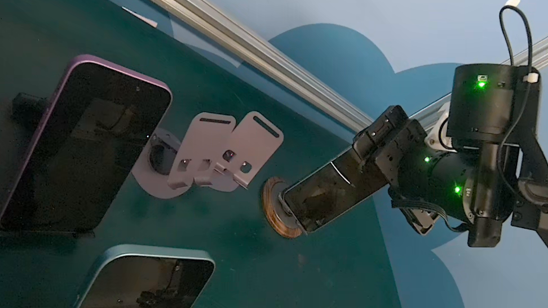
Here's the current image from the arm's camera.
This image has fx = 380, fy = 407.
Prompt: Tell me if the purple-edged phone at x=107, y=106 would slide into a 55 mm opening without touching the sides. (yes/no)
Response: No.

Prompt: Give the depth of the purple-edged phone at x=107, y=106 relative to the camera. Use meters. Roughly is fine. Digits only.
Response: 0.26

